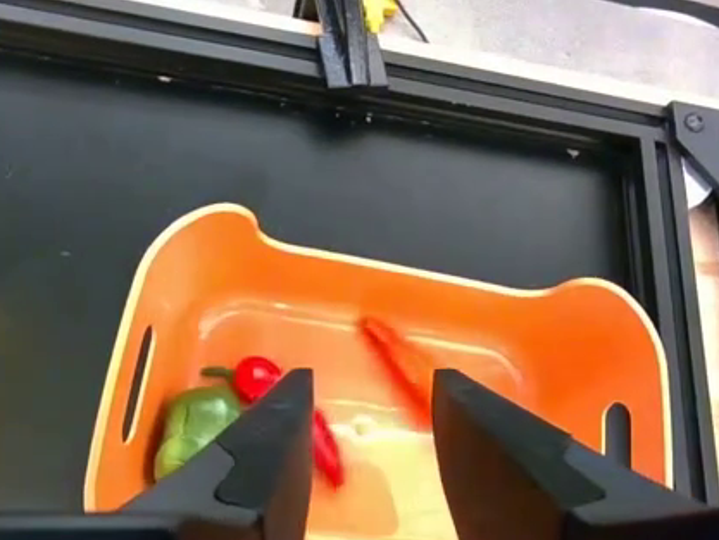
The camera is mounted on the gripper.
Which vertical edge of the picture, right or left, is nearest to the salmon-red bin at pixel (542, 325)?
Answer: Right.
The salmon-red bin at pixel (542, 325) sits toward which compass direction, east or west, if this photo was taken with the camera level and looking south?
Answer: West.
